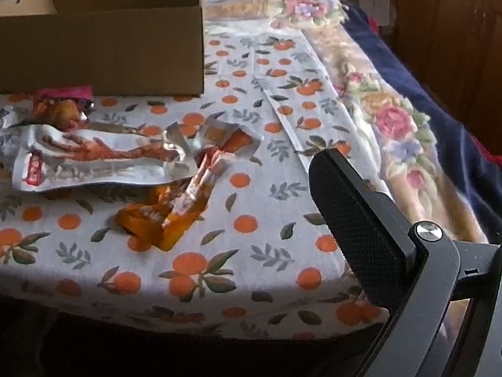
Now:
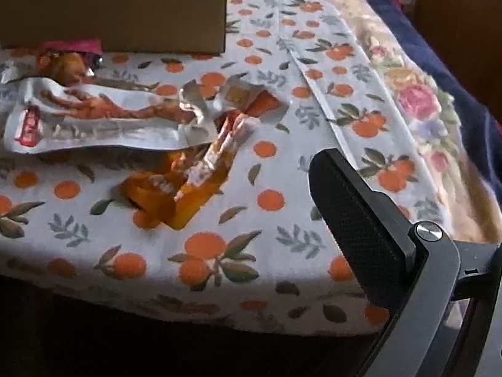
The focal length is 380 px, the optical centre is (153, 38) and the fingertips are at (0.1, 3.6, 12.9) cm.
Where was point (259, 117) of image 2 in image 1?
[234, 153]
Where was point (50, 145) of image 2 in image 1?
[53, 183]
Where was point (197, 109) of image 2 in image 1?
[179, 148]
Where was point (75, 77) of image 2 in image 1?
[71, 122]
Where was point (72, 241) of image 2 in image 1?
[77, 264]
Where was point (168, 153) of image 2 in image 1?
[155, 187]
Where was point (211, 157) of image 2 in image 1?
[192, 189]
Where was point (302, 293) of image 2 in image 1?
[275, 301]
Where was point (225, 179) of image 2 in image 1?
[205, 207]
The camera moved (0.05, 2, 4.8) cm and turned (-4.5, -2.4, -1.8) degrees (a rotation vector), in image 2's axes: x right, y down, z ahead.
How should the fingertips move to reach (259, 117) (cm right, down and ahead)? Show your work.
Same point in image 1: (234, 153)
Lens distortion: small
Corrected for the turn = (234, 153) rotated by (4.5, 2.4, 1.8) degrees = (246, 125)
Shift in x = 246 − 259 = -13 px
Pixels from centre = 246 − 153 = 93 px
Depth = (focal length × move right − pixels from centre × move ahead) / shift = (380 × 0.05 − 93 × 4.8) / (-13) = (19 − 446.4) / (-13) = -427.4 / (-13) = 32.9 cm
Right of the camera ≈ 9.6 cm
Down from the camera ≈ 7.2 cm
From the fingertips = (right, down, depth) − fingertips = (9.6, 7.2, 32.9) − (0.1, 3.6, 12.9) = (9.5, 3.6, 20.0) cm
Between the fingers? no
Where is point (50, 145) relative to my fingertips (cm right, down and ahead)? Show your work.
Same point in image 1: (53, 183)
Lens distortion: too large to triangulate
Depth ≈ 28.4 cm
Right of the camera ≈ -8.2 cm
Down from the camera ≈ 8.4 cm
From the fingertips = (right, down, depth) − fingertips = (-8.2, 8.4, 28.4) − (0.1, 3.6, 12.9) = (-8.3, 4.8, 15.5) cm
Between the fingers? no
